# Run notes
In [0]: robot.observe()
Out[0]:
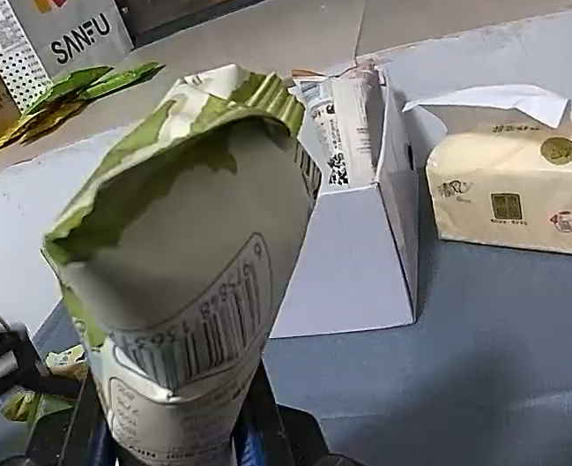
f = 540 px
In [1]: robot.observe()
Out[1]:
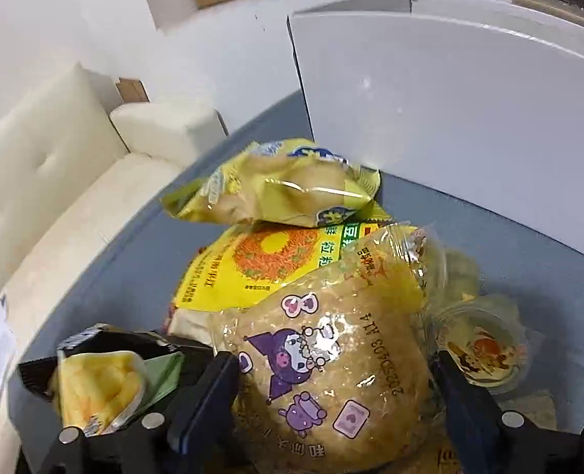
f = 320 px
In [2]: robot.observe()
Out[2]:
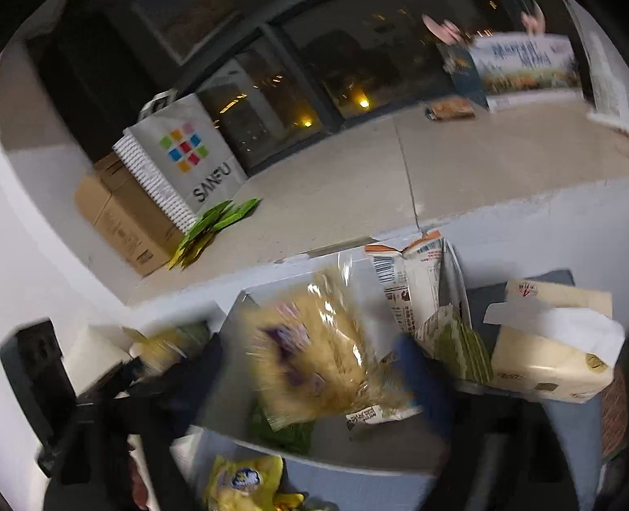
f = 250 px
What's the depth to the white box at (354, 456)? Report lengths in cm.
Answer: approximately 20.9cm
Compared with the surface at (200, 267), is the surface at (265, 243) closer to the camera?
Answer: yes
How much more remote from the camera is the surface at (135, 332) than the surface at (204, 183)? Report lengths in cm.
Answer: approximately 22.2cm
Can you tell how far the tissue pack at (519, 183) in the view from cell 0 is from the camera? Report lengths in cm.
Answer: approximately 36.2cm
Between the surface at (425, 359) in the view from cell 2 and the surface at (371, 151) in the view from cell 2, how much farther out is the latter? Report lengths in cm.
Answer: approximately 37.6cm
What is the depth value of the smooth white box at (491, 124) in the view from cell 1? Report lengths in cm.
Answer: approximately 13.9cm
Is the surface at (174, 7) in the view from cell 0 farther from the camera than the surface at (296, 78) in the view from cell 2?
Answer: yes
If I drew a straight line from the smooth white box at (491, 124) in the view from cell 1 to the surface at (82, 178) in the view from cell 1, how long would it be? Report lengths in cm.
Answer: approximately 122.6cm
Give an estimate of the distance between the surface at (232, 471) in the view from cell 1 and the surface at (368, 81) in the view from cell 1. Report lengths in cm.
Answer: approximately 22.1cm
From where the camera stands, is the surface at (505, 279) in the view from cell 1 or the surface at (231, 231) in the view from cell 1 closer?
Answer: the surface at (505, 279) in the view from cell 1
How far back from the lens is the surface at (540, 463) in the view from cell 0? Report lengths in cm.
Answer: approximately 25.9cm
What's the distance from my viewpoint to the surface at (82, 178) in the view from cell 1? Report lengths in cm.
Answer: approximately 97.2cm
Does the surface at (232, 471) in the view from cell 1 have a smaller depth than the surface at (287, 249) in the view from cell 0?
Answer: no
